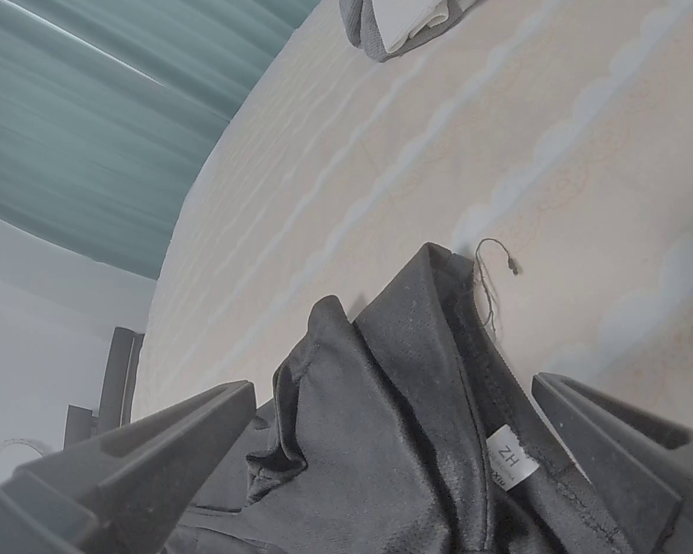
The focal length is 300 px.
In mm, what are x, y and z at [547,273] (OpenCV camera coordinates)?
(78, 1, 104)

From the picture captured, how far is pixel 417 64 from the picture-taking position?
0.682 feet

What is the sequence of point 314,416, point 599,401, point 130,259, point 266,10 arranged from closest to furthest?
point 599,401, point 314,416, point 266,10, point 130,259

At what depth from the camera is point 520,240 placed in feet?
0.379

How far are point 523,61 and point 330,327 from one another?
18.9 centimetres

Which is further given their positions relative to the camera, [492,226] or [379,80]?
[379,80]

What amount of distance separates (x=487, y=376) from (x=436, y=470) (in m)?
0.040

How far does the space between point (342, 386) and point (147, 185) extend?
6.748 feet

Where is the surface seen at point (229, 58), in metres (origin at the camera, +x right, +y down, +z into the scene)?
(-0.578, -0.986, 1.166)

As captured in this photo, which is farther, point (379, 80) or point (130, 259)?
point (130, 259)

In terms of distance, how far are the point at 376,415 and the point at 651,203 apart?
13.9 cm

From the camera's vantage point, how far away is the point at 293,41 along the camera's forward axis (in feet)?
2.612

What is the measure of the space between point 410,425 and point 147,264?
268.2 centimetres

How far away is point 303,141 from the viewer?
345 mm

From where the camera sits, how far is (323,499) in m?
0.148

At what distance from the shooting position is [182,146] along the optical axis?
4.957 feet

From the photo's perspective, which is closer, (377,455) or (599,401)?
(599,401)

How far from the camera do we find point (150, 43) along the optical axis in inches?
40.83

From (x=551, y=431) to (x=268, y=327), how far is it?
231mm

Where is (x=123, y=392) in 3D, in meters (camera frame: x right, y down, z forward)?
(-1.573, 0.849, 1.881)

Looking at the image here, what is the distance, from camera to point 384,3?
20.4 centimetres

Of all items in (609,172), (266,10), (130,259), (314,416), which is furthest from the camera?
(130,259)

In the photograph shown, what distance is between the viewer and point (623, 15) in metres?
0.080
